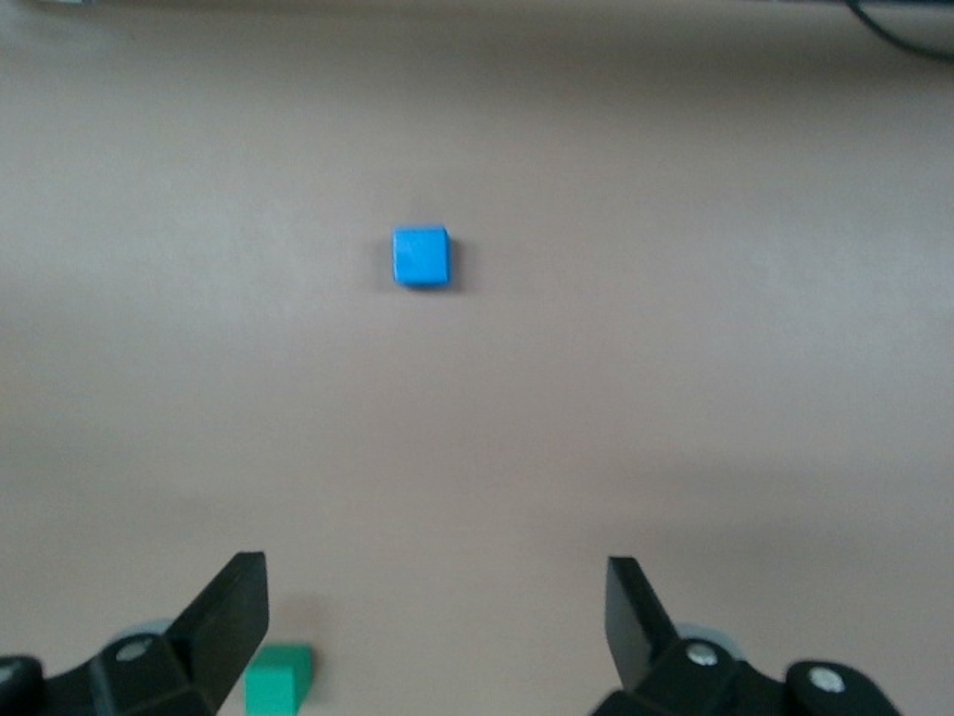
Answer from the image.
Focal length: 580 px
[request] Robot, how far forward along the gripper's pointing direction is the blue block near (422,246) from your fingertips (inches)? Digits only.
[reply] 14
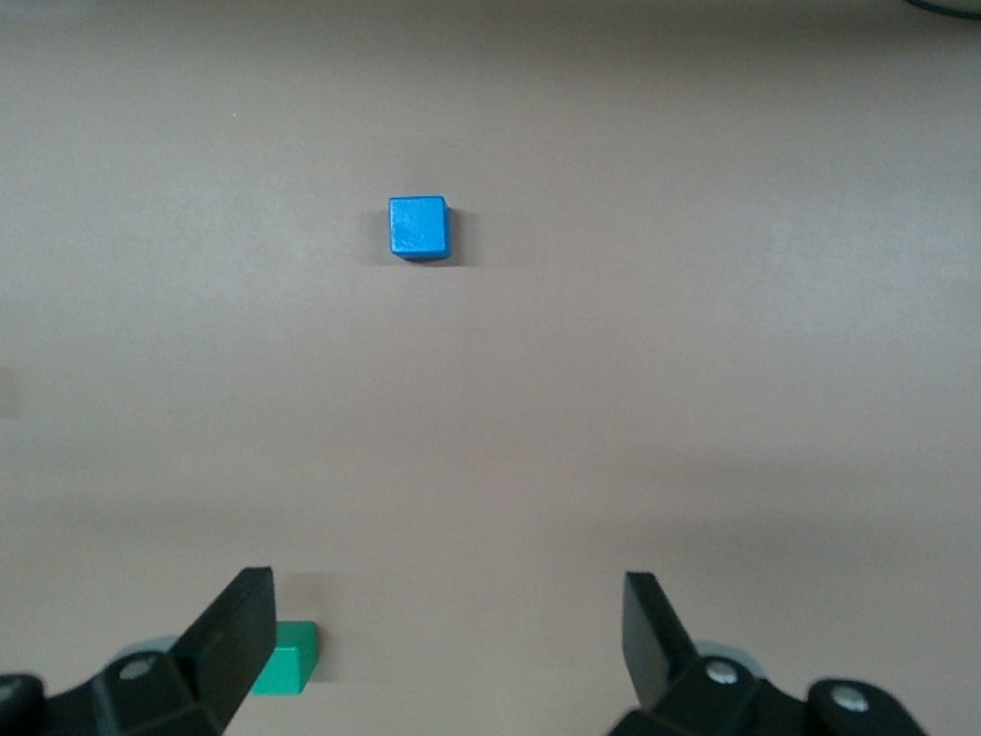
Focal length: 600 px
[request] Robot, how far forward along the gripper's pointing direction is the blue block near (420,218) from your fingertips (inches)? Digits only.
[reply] 15
